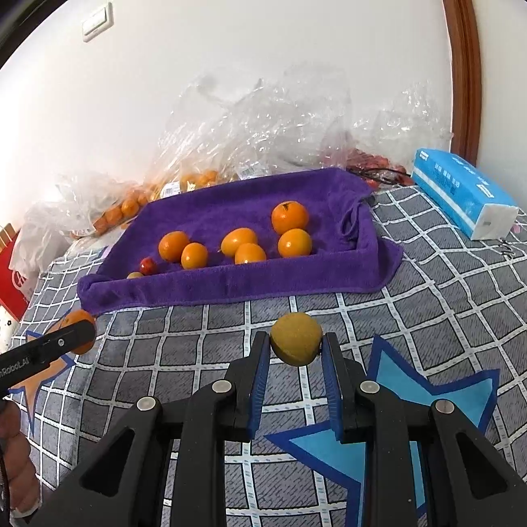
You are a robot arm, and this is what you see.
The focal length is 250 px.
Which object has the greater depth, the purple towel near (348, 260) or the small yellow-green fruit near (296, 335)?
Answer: The purple towel
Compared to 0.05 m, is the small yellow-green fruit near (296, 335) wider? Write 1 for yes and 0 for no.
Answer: 0
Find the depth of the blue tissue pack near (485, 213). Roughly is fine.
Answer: ~21 cm
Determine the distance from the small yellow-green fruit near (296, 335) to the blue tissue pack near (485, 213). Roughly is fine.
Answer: ~25 cm
